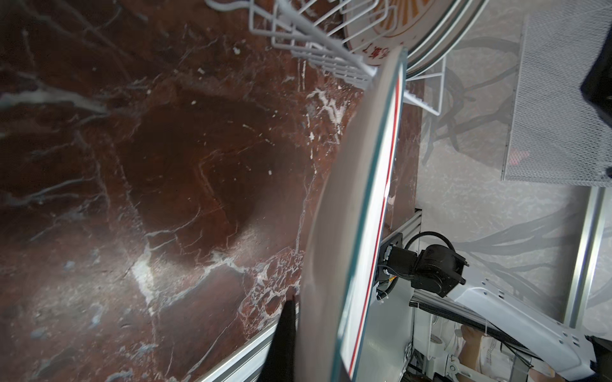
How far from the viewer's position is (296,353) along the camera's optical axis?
0.066 meters

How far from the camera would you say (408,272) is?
46.7 centimetres

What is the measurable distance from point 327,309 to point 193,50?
7.94 inches

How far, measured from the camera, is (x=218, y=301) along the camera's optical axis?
21.5 centimetres

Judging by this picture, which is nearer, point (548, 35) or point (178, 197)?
point (178, 197)

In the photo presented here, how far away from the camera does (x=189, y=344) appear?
197mm

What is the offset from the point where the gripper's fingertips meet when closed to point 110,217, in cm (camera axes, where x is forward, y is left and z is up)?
(5.3, 13.3, 3.3)

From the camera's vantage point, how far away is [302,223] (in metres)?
0.296

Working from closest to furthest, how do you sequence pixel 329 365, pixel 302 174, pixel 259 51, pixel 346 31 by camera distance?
pixel 329 365, pixel 259 51, pixel 302 174, pixel 346 31

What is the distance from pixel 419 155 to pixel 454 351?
1.190 metres

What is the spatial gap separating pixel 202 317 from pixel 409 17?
1.178 ft

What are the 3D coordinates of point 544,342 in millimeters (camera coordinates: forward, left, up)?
(351, -393, -233)

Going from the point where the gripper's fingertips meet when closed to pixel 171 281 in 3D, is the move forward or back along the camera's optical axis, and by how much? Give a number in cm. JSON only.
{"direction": "forward", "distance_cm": 8.6}

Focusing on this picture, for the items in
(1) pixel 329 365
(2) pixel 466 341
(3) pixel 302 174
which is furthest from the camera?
(2) pixel 466 341

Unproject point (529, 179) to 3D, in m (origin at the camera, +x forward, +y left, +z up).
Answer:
(0.550, -0.575, 0.026)

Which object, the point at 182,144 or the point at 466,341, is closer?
the point at 182,144

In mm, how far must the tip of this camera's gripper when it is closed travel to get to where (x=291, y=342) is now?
26

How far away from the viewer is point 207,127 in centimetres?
18.8

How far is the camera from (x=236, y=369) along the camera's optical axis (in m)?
0.237

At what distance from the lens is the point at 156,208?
16.7 centimetres

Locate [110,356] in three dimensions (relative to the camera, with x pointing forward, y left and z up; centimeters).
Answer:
(15.5, 14.1, -11.3)

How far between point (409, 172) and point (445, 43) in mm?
446

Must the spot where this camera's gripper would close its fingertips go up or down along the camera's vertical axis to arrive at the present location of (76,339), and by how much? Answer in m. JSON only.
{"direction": "down", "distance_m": 0.041}

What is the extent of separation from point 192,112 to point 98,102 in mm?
57

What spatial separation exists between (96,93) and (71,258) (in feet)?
0.325

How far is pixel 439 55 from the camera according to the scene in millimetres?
228

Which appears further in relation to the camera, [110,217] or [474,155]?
[474,155]
